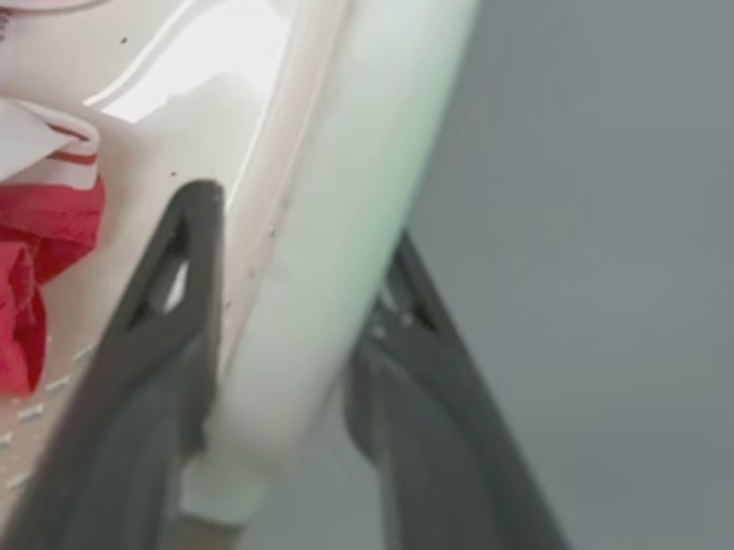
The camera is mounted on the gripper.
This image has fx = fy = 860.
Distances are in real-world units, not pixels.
As the crow flies, point (717, 440) to point (501, 108) is 153 millimeters.
Measured in 3D, the distance from point (596, 358) to point (598, 383) is 9 millimeters.
Seen from the camera, point (596, 358) lies at a depth of 351 millimeters.
Taking depth into account, point (563, 403) and point (620, 16) are 156 millimeters apart.
Point (566, 139) sits 351 millimeters from the camera.
The z-distance from the camera to point (598, 383) is 351 millimeters.
